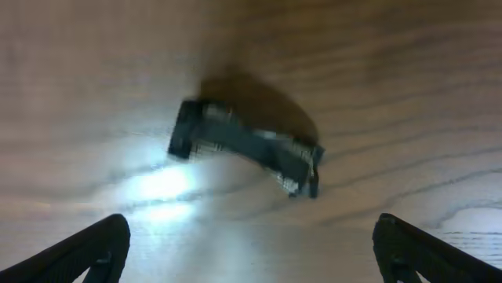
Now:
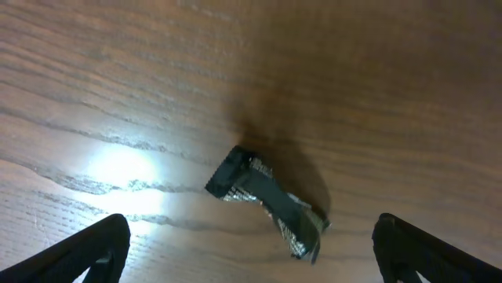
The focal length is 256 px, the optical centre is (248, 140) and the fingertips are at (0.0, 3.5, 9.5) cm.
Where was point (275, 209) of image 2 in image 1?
[244, 152]
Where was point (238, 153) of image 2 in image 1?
[189, 108]
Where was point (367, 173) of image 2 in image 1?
[345, 81]
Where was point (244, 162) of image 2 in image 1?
[197, 115]
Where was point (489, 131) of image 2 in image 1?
out of view
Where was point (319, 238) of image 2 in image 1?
[313, 168]
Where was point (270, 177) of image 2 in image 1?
[226, 121]
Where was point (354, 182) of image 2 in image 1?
[334, 97]
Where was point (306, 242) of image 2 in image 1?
[295, 177]
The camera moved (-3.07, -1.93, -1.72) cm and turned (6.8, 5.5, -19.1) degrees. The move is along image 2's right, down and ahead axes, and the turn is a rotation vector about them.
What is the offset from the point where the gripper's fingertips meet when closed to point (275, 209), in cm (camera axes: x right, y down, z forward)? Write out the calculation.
In image 1: (244, 152)
Lens distortion: small
Corrected for the turn = (244, 152) rotated by (-6.8, -5.5, 19.1) degrees = (211, 176)
Shift in x = 211 - 275 = -64 px
Pixels from centre = 211 - 248 = -37 px
Depth = (focal length * move right - pixels from centre * move ahead) / shift = (256 * (-3.07) - (-37) * (-1.72)) / (-64) = (-785.92 - 63.64) / (-64) = -849.56 / (-64) = 13.3 cm
Right of the camera = (x - centre x) * depth / focal length = (275 - 248) * 13.3 / 256 = 1.4 cm
Down from the camera = (y - centre y) * depth / focal length = (209 - 140) * 13.3 / 256 = 3.6 cm
Offset = (right, down, depth) - fingertips = (1.4, 3.6, 13.3) - (0.0, 3.5, 9.5) = (1.4, 0.1, 3.8) cm
Between the fingers? no
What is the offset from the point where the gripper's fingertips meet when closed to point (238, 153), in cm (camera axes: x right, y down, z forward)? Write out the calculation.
In image 1: (189, 108)
Lens distortion: small
Corrected for the turn = (189, 108) rotated by (-6.8, -5.5, 19.1) degrees = (173, 116)
Shift in x = 173 - 238 = -65 px
Pixels from centre = 173 - 248 = -75 px
Depth = (focal length * move right - pixels from centre * move ahead) / shift = (256 * (-3.07) - (-75) * (-1.72)) / (-65) = (-785.92 - 129) / (-65) = -914.92 / (-65) = 14.1 cm
Right of the camera = (x - centre x) * depth / focal length = (238 - 248) * 14.1 / 256 = -0.6 cm
Down from the camera = (y - centre y) * depth / focal length = (153 - 140) * 14.1 / 256 = 0.7 cm
Offset = (right, down, depth) - fingertips = (-0.6, 0.7, 14.1) - (0.0, 3.5, 9.5) = (-0.6, -2.8, 4.6) cm
Between the fingers? no
